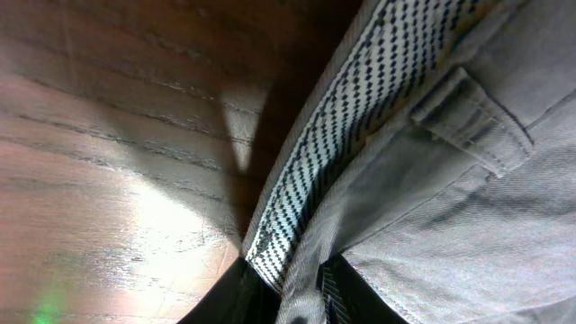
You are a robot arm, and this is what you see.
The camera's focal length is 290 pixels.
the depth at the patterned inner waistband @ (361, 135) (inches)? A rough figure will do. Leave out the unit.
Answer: 3
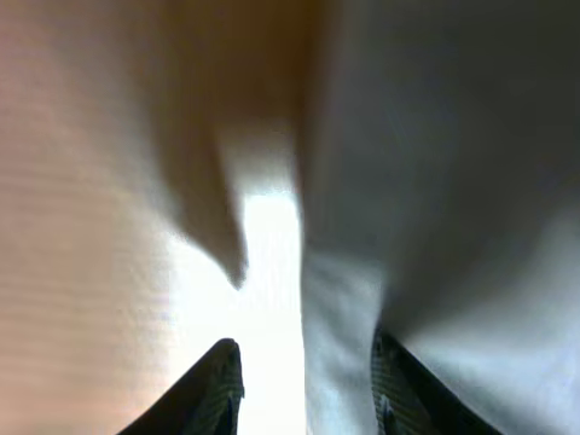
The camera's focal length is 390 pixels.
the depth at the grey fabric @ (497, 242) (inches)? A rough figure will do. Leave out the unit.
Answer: 4
